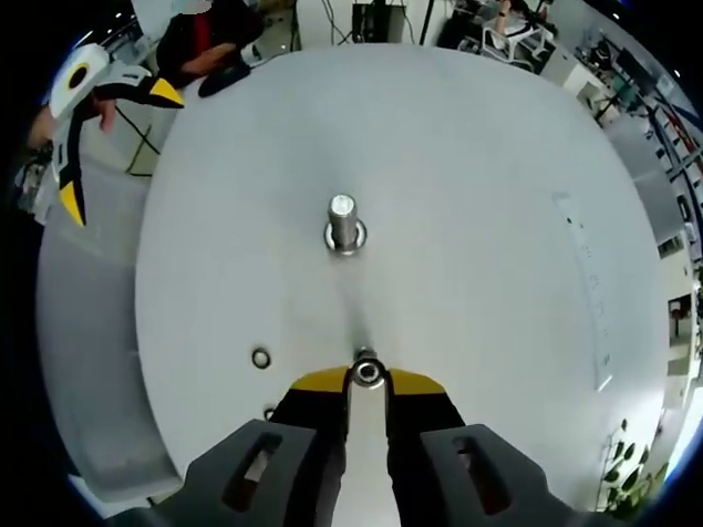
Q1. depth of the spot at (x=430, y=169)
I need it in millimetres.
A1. 235 mm

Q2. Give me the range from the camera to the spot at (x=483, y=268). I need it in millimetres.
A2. 204 mm

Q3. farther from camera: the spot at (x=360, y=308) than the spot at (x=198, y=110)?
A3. no

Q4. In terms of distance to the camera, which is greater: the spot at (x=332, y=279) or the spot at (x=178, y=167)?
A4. the spot at (x=178, y=167)

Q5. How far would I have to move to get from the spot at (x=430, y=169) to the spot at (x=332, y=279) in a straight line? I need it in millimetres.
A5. 159 mm

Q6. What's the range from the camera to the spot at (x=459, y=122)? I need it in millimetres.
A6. 261 mm

